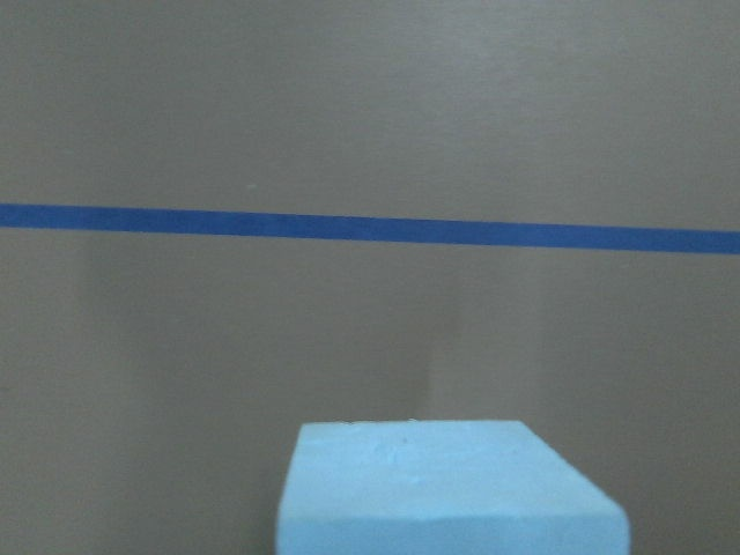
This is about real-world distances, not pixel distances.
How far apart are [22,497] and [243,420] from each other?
0.096 metres

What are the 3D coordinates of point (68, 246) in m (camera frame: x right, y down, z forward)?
(-0.124, -0.012, 0.220)

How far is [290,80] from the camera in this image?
0.725 feet

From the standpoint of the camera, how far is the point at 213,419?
0.714 feet

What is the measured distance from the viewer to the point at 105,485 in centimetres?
21.7

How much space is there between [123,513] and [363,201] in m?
0.161

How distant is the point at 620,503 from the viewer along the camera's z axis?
215mm

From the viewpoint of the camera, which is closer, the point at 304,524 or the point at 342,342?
the point at 304,524

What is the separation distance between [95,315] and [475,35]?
0.640ft

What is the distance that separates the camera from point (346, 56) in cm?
22.1

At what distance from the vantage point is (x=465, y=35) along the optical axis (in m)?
0.222

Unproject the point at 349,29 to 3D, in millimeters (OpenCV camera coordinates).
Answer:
(-9, -102, 221)

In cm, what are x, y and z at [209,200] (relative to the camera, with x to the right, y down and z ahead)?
(-6.6, -3.1, 22.0)

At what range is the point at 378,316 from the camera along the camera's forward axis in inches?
8.59

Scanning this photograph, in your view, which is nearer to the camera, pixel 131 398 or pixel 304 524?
pixel 304 524

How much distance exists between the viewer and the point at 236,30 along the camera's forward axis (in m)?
0.222

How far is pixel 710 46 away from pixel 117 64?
0.247 m

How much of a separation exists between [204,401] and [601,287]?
169mm

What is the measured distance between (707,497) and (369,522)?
19.0 centimetres

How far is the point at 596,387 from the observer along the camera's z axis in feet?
0.714

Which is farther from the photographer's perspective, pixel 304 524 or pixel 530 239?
pixel 530 239
